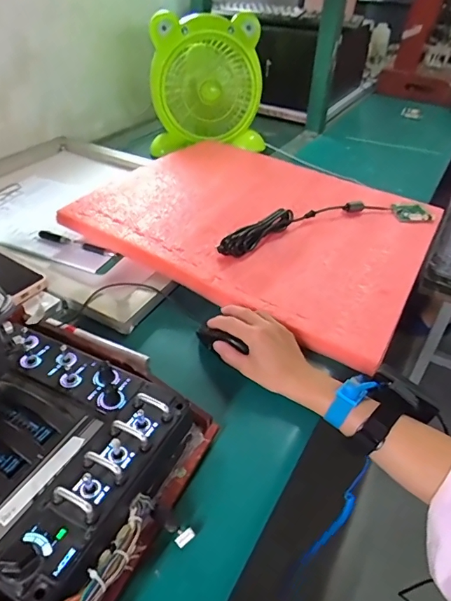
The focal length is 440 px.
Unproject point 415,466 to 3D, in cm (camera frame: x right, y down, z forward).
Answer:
(17.7, 15.4, 41.1)

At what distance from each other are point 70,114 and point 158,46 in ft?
0.846

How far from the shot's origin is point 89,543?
294mm

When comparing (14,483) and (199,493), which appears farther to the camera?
(199,493)

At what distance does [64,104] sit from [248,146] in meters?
0.416

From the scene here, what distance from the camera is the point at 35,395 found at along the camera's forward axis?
0.383 meters

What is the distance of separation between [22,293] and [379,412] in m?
0.444

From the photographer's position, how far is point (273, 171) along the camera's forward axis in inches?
32.54

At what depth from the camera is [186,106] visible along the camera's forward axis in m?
0.954

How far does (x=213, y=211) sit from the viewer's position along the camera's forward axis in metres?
0.708

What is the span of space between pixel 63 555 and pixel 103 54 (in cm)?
104.1

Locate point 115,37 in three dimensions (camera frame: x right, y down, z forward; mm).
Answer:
(-254, -605, 1016)

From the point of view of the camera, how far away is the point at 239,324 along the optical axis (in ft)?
1.614

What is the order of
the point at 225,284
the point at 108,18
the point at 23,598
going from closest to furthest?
the point at 23,598, the point at 225,284, the point at 108,18

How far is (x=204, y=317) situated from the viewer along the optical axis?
0.585 metres

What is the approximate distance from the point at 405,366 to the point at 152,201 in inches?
56.15

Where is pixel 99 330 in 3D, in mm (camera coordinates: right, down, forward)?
(-157, 37, 550)

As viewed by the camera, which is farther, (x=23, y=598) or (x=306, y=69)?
(x=306, y=69)

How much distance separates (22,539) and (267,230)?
0.512 metres

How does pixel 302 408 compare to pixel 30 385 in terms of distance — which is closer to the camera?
pixel 30 385

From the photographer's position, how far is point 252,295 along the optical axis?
0.565 meters

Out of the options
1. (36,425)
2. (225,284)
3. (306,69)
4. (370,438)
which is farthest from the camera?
(306,69)

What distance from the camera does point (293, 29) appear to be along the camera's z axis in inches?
42.02
